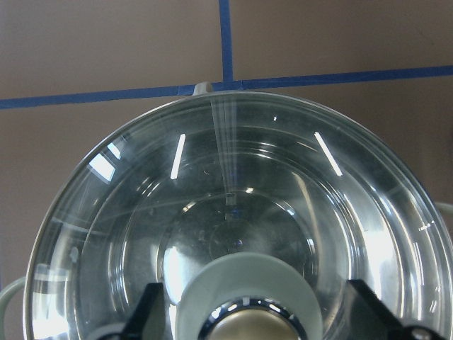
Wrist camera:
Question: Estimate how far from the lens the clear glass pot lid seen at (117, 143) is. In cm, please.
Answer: 19.4 cm

